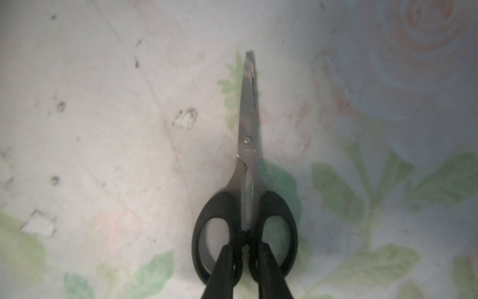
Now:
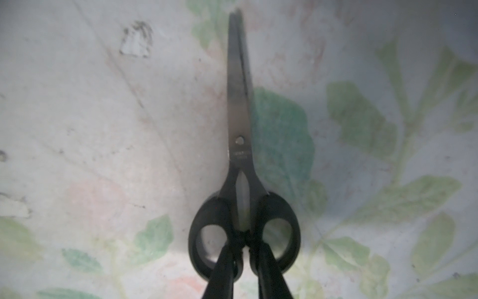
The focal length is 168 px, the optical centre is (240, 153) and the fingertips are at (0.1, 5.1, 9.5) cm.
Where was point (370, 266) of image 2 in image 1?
out of view
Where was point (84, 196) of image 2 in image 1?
[107, 224]
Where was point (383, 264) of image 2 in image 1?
out of view
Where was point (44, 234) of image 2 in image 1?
[57, 255]
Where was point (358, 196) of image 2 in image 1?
[337, 255]
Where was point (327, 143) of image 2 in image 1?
[311, 206]
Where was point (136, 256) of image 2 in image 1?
[132, 290]
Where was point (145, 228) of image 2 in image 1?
[150, 262]
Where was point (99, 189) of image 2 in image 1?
[122, 219]
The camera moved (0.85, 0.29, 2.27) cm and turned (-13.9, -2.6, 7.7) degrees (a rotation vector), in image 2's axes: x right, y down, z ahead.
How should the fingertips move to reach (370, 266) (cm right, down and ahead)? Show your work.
Match in image 1: out of view, so can't triangulate
Estimated depth ≈ 10.7 cm
Right of the camera ≈ 8.3 cm
Down from the camera ≈ 6.7 cm
Offset = (right, down, depth) − fingertips = (8.3, 6.7, 10.7) − (0.1, 5.1, 9.5) = (8.2, 1.6, 1.2) cm
Between the fingers? no
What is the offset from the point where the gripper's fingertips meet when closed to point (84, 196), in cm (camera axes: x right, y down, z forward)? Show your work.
Match in image 1: (107, 224)
Lens distortion: small
With the camera's turn undone = (107, 224) rotated by (13.9, 2.6, -7.7) degrees = (135, 193)
Parallax in x = 135 − 84 = 51 px
Pixels from centre = 135 − 240 = -105 px
Depth = (focal length × move right − pixels from centre × move ahead) / parallax = (168 × 0.85 − (-105) × 2.27) / 51 = (142.8 − (-238.35)) / 51 = 381.15 / 51 = 7.5 cm
Right of the camera = (x − centre x) × depth / focal length = (84 − 240) × 7.5 / 168 = -7.0 cm
Down from the camera = (y − centre y) × depth / focal length = (196 − 153) × 7.5 / 168 = 1.9 cm
Offset = (right, down, depth) − fingertips = (-7.0, 1.9, 7.5) − (0.1, 5.1, 9.5) = (-7.1, -3.2, -2.0) cm
Between the fingers? no
